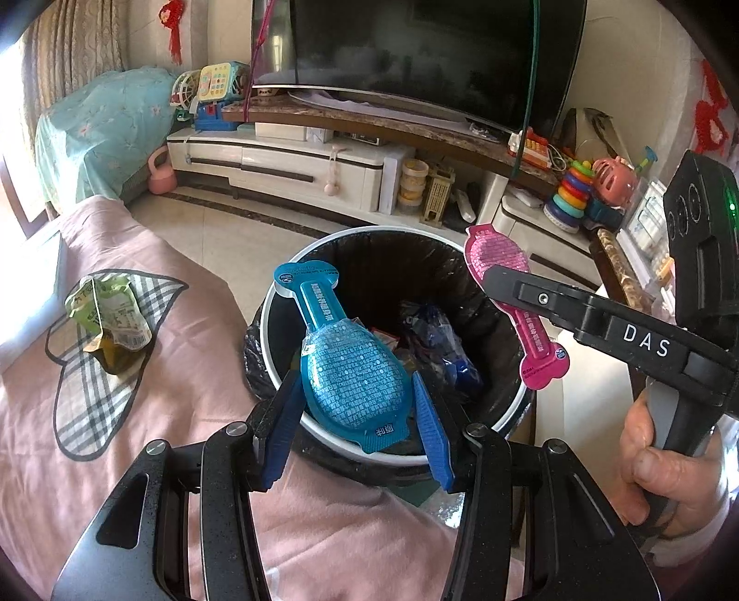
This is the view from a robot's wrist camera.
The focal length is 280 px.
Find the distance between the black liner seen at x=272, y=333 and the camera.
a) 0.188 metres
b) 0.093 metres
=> a) 0.188 metres
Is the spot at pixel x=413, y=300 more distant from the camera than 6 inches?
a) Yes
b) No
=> a) Yes
